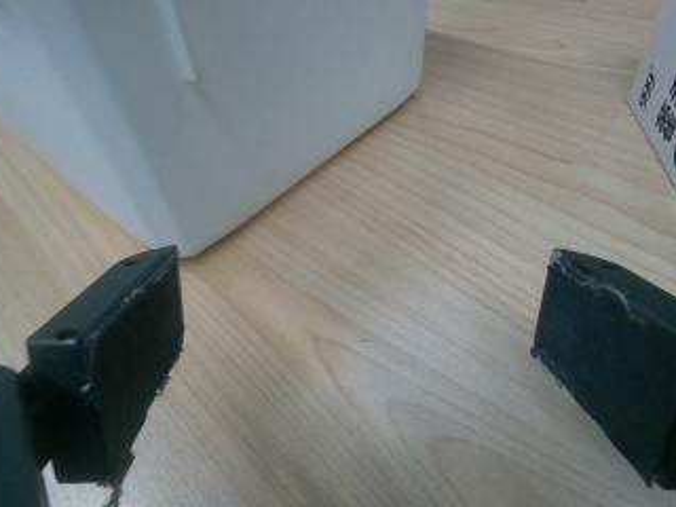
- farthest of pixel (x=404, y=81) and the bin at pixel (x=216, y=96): Pixel (x=404, y=81)
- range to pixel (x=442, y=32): 28.6 cm
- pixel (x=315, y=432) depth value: 12.8 cm
